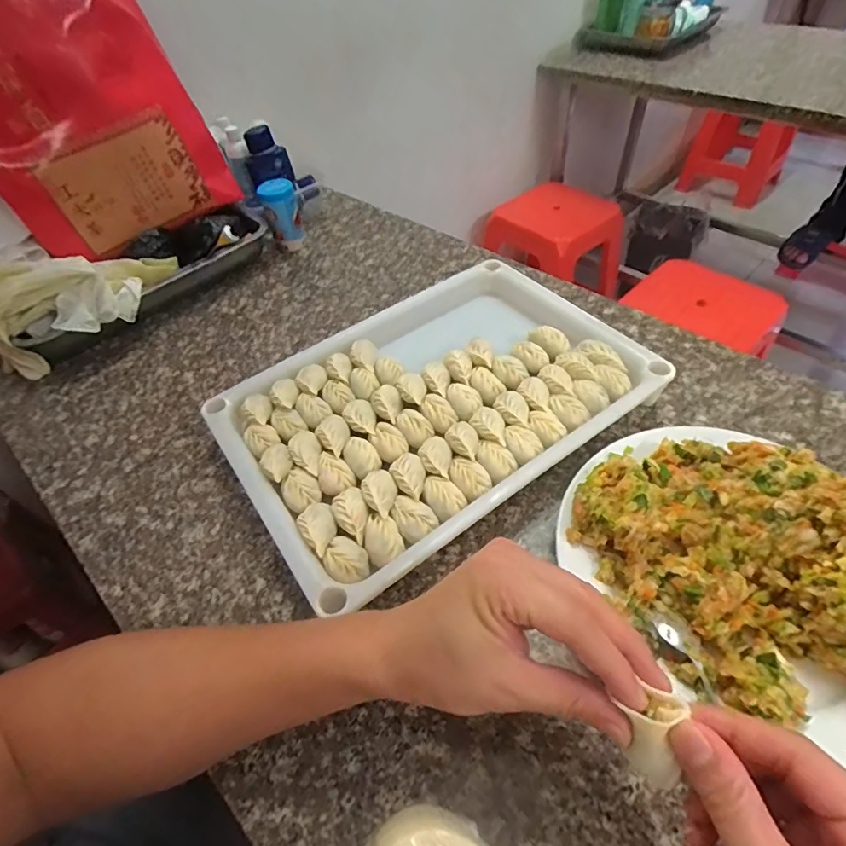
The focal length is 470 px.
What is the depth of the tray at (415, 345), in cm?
47.0
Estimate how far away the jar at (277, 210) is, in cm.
70.6
